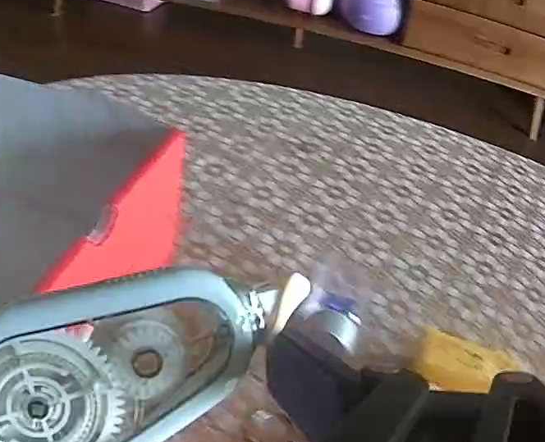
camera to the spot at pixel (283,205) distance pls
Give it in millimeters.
514 mm.
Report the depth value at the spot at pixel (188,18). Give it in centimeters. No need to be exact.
199 cm.
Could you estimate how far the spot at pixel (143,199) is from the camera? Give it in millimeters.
345 mm.
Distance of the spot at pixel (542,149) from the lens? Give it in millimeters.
1715 mm.
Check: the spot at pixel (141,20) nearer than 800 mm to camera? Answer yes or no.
No.
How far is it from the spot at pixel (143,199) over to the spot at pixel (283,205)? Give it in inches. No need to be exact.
7 in.
